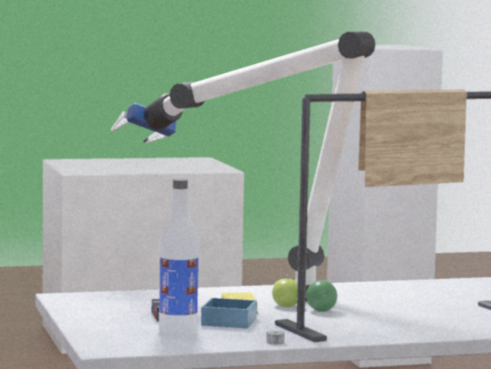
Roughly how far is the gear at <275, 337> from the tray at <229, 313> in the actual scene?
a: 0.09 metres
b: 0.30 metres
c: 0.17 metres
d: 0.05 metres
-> c
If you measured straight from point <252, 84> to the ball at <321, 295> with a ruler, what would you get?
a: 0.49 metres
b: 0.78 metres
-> a
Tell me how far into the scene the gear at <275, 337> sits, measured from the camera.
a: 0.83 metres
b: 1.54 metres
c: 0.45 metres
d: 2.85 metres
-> d
